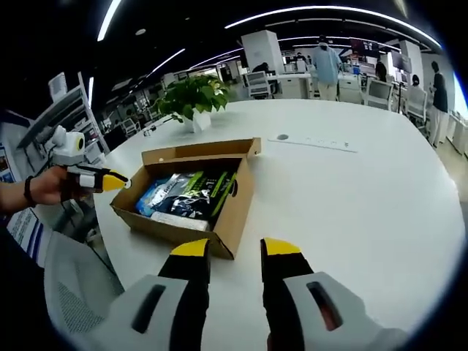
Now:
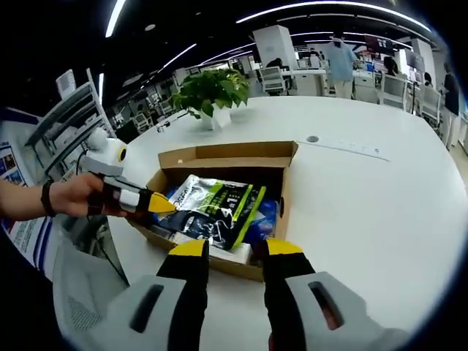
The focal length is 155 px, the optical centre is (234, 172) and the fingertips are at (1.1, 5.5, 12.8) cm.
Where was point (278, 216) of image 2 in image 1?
[231, 196]
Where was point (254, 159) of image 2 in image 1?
[224, 155]
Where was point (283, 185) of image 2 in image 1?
[237, 170]
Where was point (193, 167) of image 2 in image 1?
[169, 162]
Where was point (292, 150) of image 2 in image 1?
[251, 144]
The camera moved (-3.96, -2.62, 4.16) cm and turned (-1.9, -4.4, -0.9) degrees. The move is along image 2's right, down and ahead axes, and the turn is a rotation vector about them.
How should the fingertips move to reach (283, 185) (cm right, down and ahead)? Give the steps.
Match in image 1: (237, 170)
Lens distortion: small
Without the rotation = (237, 170) rotated by (1.9, 4.4, 0.9) degrees = (249, 165)
Parallax in x = 249 - 283 = -34 px
Pixels from centre = 249 - 234 = 15 px
Depth = (focal length * move right - pixels from centre * move ahead) / parallax = (155 * (-3.96) - 15 * 4.16) / (-34) = (-613.8 - 62.4) / (-34) = -676.2 / (-34) = 19.9 cm
Right of the camera ~ 6.5 cm
Down from the camera ~ 1.7 cm
From the fingertips = (right, down, depth) - fingertips = (6.5, 1.7, 19.9) - (1.1, 5.5, 12.8) = (5.4, -3.8, 7.1) cm
Between the fingers? no
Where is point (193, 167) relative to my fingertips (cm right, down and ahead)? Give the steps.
Match in image 1: (169, 162)
Lens distortion: small
Without the rotation = (169, 162) rotated by (1.9, 4.4, 0.9) degrees = (183, 156)
Parallax in y = 156 - 167 = -11 px
Pixels from centre = 156 - 172 = -16 px
Depth = (focal length * move down - pixels from centre * move ahead) / parallax = (155 * (-2.62) - (-16) * 4.16) / (-11) = (-406.1 - (-66.56)) / (-11) = -339.54 / (-11) = 30.9 cm
Right of the camera ~ -8.5 cm
Down from the camera ~ -1.0 cm
From the fingertips = (right, down, depth) - fingertips = (-8.5, -1.0, 30.9) - (1.1, 5.5, 12.8) = (-9.6, -6.5, 18.1) cm
Between the fingers? no
